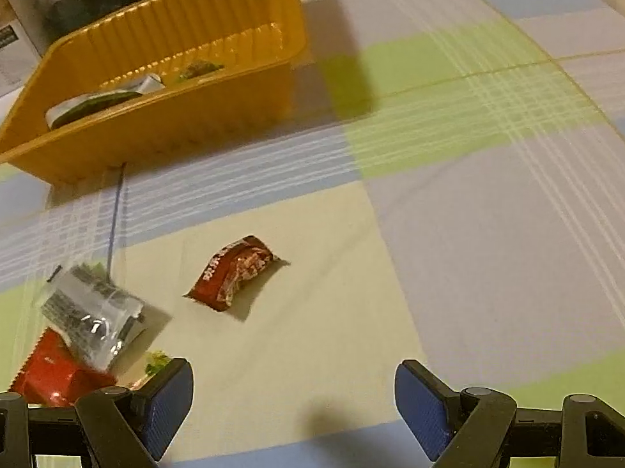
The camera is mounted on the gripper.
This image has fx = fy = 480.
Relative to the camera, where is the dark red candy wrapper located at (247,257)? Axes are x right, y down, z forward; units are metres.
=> (-0.027, 0.002, 0.256)
